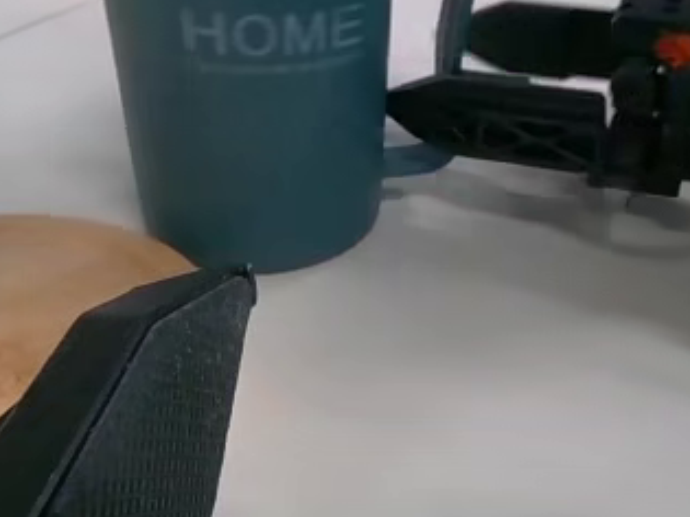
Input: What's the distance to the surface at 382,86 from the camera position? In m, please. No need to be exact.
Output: 0.25 m.
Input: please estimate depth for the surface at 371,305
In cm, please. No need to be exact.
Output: 25 cm.
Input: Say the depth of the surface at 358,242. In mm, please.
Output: 270 mm.
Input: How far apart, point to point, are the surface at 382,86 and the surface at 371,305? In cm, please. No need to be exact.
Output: 6 cm.
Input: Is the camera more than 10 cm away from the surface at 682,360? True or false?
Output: True.
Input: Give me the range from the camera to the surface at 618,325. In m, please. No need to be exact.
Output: 0.24 m.
